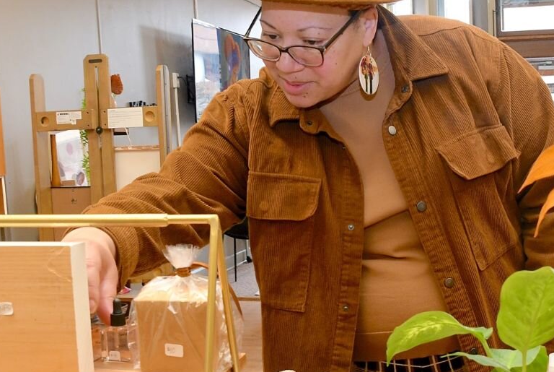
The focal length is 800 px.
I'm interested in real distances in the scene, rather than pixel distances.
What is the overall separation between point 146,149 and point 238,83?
322cm

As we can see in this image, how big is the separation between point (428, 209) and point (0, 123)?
11.3 ft

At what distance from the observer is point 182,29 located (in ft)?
25.1

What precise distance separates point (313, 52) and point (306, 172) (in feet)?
0.89

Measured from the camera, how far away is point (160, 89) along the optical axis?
533cm

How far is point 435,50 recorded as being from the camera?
70.7 inches

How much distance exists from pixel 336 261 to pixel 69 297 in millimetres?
787

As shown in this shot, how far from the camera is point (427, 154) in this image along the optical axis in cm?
171

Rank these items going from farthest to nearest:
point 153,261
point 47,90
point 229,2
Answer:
point 229,2 → point 47,90 → point 153,261

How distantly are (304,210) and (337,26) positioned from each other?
39 cm

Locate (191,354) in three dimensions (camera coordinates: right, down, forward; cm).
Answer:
(-11, 21, 102)

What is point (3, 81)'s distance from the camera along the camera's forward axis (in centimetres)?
490

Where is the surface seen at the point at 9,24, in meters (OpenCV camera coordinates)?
(-1.60, -0.96, 5.00)

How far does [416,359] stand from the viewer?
1.64 metres

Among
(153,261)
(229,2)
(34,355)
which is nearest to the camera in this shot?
(34,355)

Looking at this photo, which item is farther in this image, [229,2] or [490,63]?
[229,2]

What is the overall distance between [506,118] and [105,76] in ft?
11.7

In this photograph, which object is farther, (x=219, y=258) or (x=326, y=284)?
(x=326, y=284)

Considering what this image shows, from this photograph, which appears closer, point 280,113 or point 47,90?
point 280,113

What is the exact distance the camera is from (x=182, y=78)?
7.61 m

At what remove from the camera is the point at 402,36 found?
1.77 meters

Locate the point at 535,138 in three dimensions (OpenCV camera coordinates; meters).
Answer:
(0.57, -0.11, 1.76)

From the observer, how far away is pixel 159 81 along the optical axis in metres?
5.29
